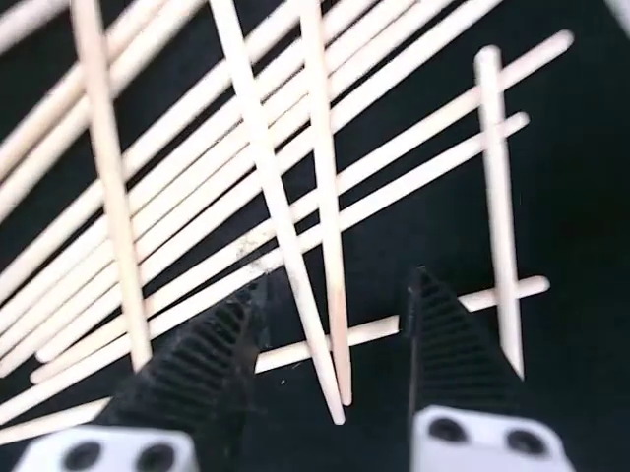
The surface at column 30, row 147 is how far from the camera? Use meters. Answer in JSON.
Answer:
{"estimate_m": 0.133}
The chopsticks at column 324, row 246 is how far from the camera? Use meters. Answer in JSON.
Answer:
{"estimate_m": 0.145}
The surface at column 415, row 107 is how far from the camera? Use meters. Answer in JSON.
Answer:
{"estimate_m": 0.139}
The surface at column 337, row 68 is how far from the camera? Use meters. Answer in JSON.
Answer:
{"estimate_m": 0.133}
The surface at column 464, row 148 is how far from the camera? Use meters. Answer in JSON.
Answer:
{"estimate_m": 0.141}
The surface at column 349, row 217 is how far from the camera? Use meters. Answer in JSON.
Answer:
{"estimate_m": 0.144}
